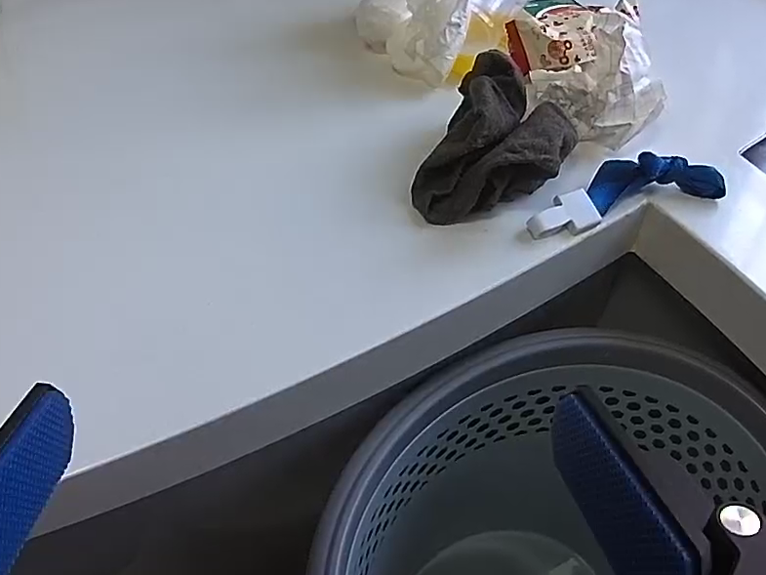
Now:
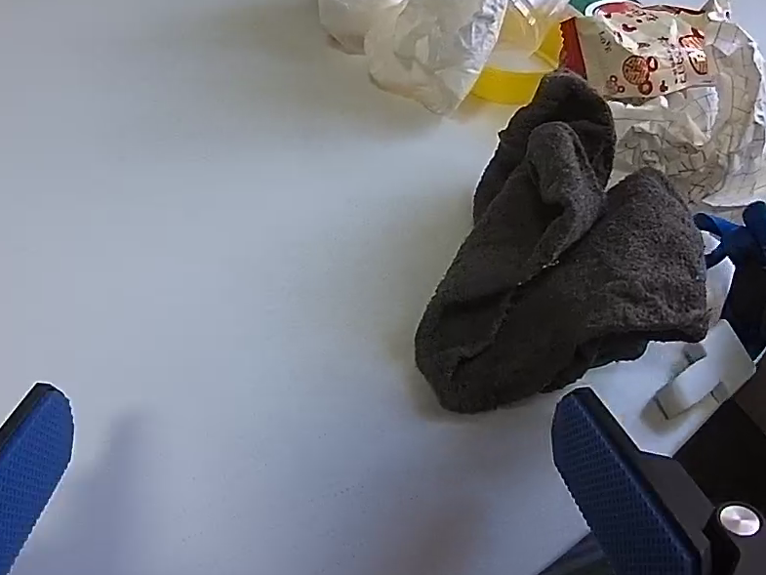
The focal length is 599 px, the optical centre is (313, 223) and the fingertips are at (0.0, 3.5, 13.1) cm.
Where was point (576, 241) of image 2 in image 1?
[497, 136]
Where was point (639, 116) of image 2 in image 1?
[556, 77]
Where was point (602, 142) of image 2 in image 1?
[514, 86]
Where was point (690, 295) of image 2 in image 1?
[546, 150]
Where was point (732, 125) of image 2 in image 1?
[610, 76]
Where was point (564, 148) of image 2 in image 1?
[485, 88]
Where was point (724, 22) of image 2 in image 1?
[613, 14]
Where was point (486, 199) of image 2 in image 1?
[453, 123]
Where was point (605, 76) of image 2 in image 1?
[538, 55]
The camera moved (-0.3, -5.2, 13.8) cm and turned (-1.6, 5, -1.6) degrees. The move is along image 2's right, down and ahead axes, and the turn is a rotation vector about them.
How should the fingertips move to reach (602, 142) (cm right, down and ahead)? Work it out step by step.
Match in image 1: (514, 86)
Lens distortion: large, but it has little effect on this depth
Without the rotation = (514, 86) rotated by (1.6, -5, 1.6) degrees = (462, 77)
Shift in x = 462 - 602 = -140 px
Pixels from centre = 462 - 313 = 149 px
Depth = (focal length * move right - pixels from centre * move ahead) / shift = (599 * (-0.3) - 149 * 13.8) / (-140) = (-179.7 - 2056.2) / (-140) = -2235.9 / (-140) = 16.0 cm
Right of the camera ~ 8.5 cm
Down from the camera ~ -2.4 cm
Offset = (right, down, depth) - fingertips = (8.5, -2.4, 16.0) - (0.0, 3.5, 13.1) = (8.5, -5.9, 2.9) cm
Between the fingers? no
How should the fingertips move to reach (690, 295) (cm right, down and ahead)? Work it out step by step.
Match in image 1: (546, 150)
Lens distortion: too large to triangulate
Depth by eye ~ 11.5 cm
Right of the camera ~ 8.5 cm
Down from the camera ~ 1.6 cm
Offset = (right, down, depth) - fingertips = (8.5, 1.6, 11.5) - (0.0, 3.5, 13.1) = (8.5, -1.9, -1.6) cm
Between the fingers? no
